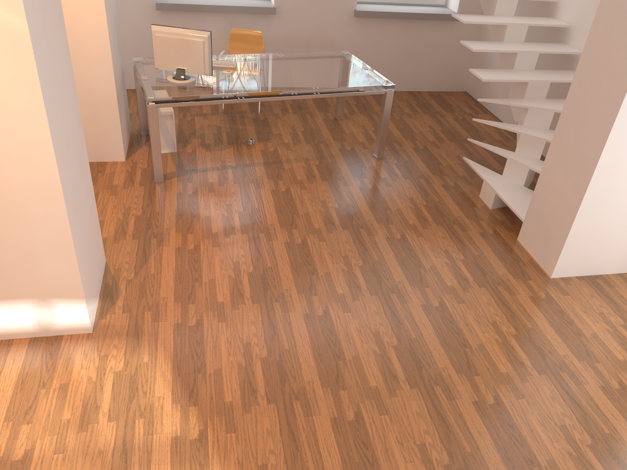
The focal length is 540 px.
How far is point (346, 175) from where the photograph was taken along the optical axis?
5.09 metres

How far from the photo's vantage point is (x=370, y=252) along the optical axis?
13.4ft

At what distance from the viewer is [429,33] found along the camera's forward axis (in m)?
6.84

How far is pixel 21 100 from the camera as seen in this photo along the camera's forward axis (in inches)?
93.8

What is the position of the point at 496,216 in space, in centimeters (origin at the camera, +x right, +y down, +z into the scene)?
(157, -16, 466)

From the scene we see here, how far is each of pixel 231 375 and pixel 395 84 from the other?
5195 mm

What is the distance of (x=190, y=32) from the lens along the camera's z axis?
14.9ft

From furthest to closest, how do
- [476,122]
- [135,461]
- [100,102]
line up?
[476,122]
[100,102]
[135,461]

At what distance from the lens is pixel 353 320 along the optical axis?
345cm

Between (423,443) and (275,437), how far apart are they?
0.75 metres

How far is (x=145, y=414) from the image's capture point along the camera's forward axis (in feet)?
9.04

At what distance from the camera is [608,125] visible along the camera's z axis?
11.0 ft

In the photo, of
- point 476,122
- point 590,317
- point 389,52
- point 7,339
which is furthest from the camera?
point 389,52

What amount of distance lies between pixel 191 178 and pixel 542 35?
155 inches

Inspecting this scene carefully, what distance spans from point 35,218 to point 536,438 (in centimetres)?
279

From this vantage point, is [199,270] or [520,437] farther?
[199,270]

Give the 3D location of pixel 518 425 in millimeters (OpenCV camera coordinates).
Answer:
(1087, 1009, 2874)

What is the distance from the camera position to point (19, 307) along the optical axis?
9.83ft

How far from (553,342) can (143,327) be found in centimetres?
254

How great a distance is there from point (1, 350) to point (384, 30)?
5.51 m

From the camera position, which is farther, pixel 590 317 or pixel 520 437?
pixel 590 317

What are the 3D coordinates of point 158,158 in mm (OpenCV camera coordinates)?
(-1313, -648, 4613)
